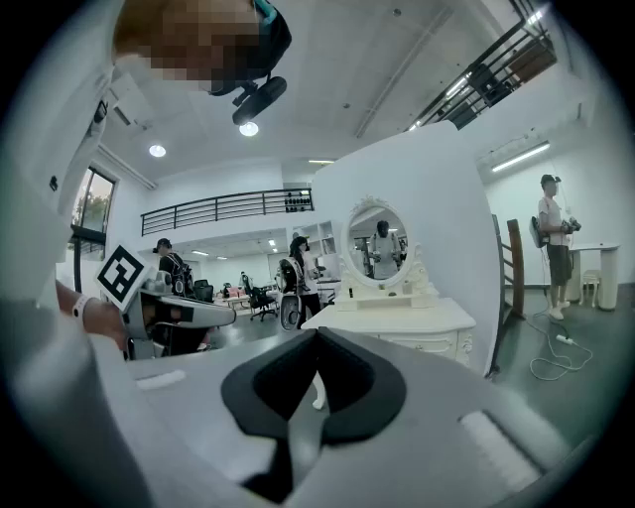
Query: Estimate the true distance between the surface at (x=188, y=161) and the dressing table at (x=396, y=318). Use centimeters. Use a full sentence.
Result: The estimated distance from the dressing table at (x=396, y=318) to the surface at (x=188, y=161) is 641.5 centimeters.
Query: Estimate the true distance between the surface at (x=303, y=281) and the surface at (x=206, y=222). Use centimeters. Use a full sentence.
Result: The estimated distance from the surface at (x=206, y=222) to the surface at (x=303, y=281) is 411.1 centimeters.
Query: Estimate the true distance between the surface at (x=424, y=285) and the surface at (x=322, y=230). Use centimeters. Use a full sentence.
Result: The estimated distance from the surface at (x=322, y=230) to the surface at (x=424, y=285) is 211.4 centimeters.
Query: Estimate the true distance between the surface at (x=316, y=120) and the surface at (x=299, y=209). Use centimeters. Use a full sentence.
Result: The estimated distance from the surface at (x=299, y=209) to the surface at (x=316, y=120) is 322.0 centimeters.
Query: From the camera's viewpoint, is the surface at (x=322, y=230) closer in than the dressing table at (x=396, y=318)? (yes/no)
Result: no
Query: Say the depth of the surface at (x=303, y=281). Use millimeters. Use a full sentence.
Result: Seen from the camera, the surface at (x=303, y=281) lies at a depth of 1782 millimeters.
